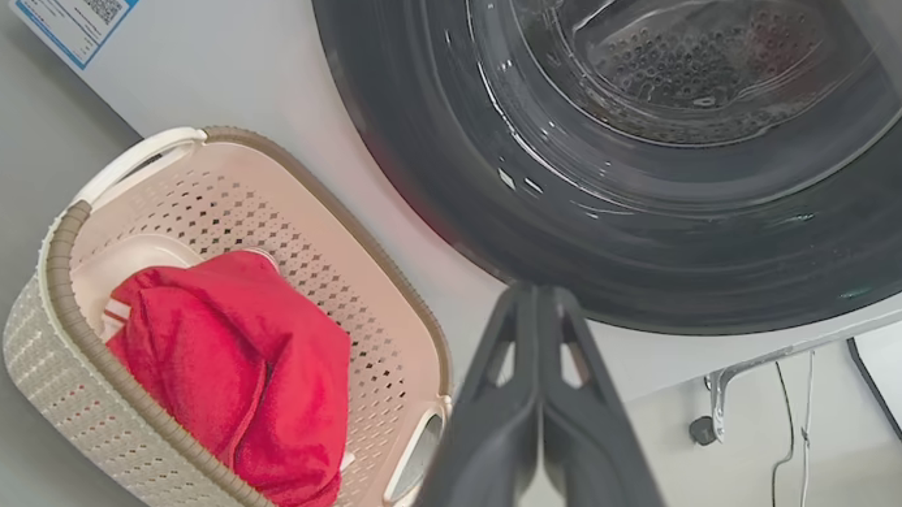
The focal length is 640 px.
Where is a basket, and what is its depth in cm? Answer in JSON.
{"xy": [206, 194], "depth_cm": 46.0}
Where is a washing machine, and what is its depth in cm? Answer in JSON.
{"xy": [762, 34], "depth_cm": 39.6}
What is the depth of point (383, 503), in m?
0.404
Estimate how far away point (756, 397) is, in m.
1.614
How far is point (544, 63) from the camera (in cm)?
43.2
